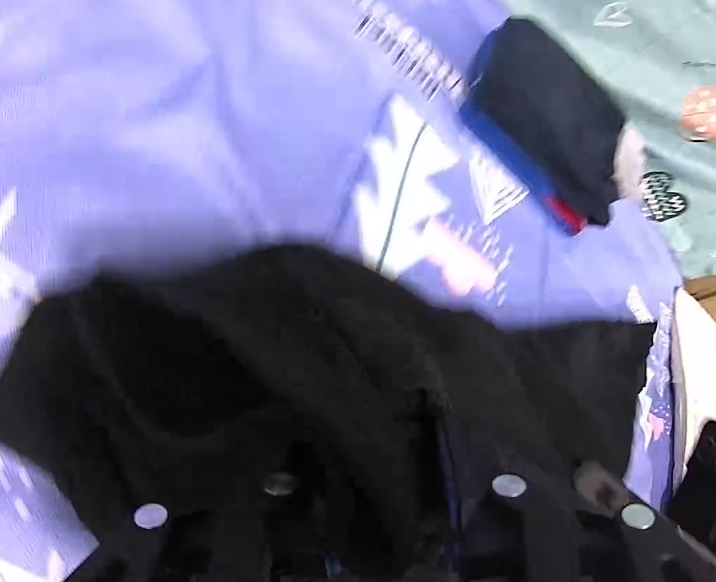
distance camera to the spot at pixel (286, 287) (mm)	197
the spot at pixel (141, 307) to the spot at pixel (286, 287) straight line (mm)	68
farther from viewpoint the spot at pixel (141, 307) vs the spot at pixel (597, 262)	spot at pixel (597, 262)
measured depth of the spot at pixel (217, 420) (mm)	169
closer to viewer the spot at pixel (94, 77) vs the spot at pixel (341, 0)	spot at pixel (94, 77)
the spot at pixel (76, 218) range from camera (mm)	170
